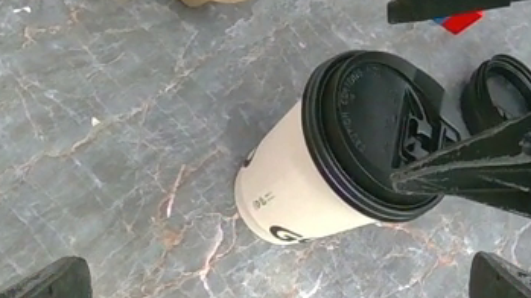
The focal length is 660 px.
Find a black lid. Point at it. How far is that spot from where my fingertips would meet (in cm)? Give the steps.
Where the fingertips would meet: at (277, 271), depth ≈ 14.9 cm
Black lid: at (372, 99), depth ≈ 32.0 cm
Ahead = object depth - fingertip depth = 32.0 - 14.9 = 17.1 cm
Right of the fingertips ≈ 4.4 cm
Down from the fingertips ≈ -6.2 cm
Straight-line distance = √(ahead² + right² + down²) = √(17.1² + 4.4² + (-6.2)²) = 18.7 cm
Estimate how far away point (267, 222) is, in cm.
37.7
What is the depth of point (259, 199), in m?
0.365
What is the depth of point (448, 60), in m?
0.552
